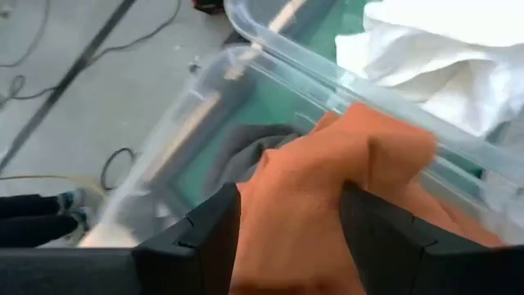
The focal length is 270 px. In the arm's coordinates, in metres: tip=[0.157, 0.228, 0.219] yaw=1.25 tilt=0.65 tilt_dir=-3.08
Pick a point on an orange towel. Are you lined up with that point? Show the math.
Orange towel: pixel (303, 165)
Going straight down, the gripper lands at: (289, 196)
Gap right in the image ~ 0.007 m
Gap up in the image ~ 0.013 m
Image right, in the arm's axes = (cos(yaw), sin(yaw)) = (cos(1.25), sin(1.25)) = (0.315, 0.949)
Image up, in the arm's axes = (-sin(yaw), cos(yaw)) = (-0.949, 0.315)
Move = gap right * image right + gap up * image up = 0.007 * (0.315, 0.949) + 0.013 * (-0.949, 0.315) = (-0.010, 0.011) m
Target = tip + move = (0.157, 0.228) + (-0.010, 0.011) = (0.147, 0.239) m
Length of the move = sqrt((-0.010)**2 + 0.011**2) = 0.015 m
Lined up (within 0.02 m)? 0.015 < 0.02, so yes
